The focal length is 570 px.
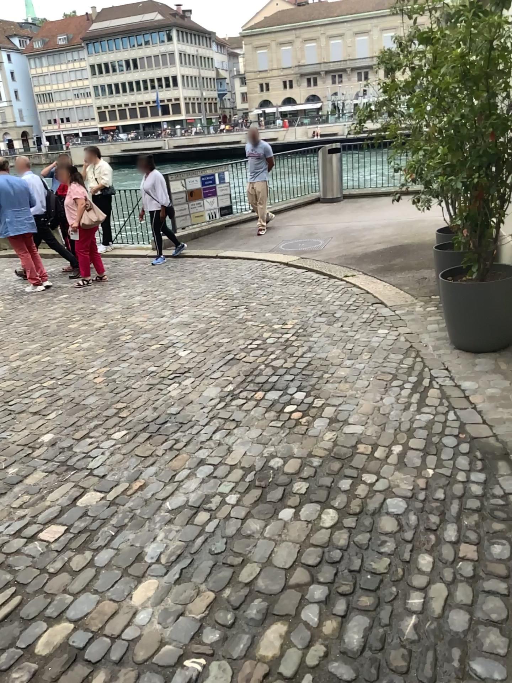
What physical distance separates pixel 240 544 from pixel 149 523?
1.45 ft

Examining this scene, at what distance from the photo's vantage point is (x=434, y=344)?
4281 millimetres

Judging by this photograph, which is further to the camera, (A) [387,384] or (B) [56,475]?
(A) [387,384]

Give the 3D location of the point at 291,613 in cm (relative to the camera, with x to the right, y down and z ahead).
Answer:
(12, 97, 197)

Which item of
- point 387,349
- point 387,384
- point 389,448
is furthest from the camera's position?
point 387,349

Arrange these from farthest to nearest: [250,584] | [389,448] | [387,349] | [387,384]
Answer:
[387,349] → [387,384] → [389,448] → [250,584]

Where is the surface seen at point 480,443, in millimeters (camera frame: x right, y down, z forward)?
(1165, 563, 2930)

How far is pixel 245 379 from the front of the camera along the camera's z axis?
13.0 feet

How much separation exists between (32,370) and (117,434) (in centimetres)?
152

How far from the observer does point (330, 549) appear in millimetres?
2262

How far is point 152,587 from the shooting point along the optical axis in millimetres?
2143

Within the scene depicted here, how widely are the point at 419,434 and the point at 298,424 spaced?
67 cm

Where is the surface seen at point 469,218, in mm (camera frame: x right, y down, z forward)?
(1474, -791, 3891)

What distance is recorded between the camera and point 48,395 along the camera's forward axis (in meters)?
3.99

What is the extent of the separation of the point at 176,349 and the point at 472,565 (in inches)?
118

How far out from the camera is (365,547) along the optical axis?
2262 mm

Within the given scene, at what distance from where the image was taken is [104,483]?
9.32ft

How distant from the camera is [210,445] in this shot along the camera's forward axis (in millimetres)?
3115

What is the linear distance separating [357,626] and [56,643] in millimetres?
1025

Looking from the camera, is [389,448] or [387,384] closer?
[389,448]

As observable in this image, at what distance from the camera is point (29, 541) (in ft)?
8.03

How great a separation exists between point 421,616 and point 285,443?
128 cm

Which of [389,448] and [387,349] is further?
[387,349]
